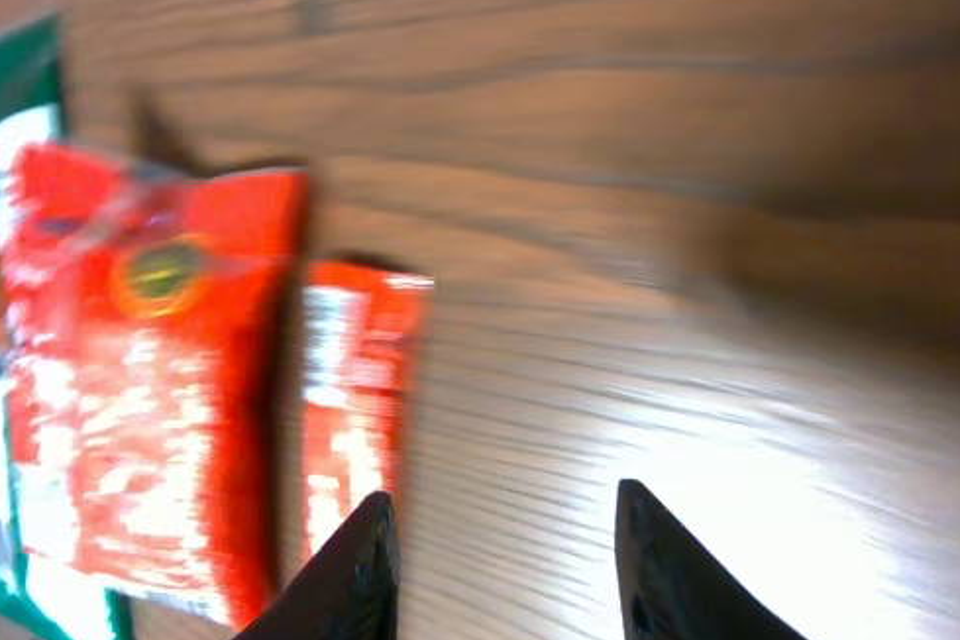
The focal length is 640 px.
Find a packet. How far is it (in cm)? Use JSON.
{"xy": [150, 252], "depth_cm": 18.9}
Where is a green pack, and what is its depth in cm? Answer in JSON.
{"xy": [0, 87], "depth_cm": 29.2}
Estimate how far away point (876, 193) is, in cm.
11.1
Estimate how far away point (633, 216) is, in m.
0.136
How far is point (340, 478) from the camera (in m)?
0.182
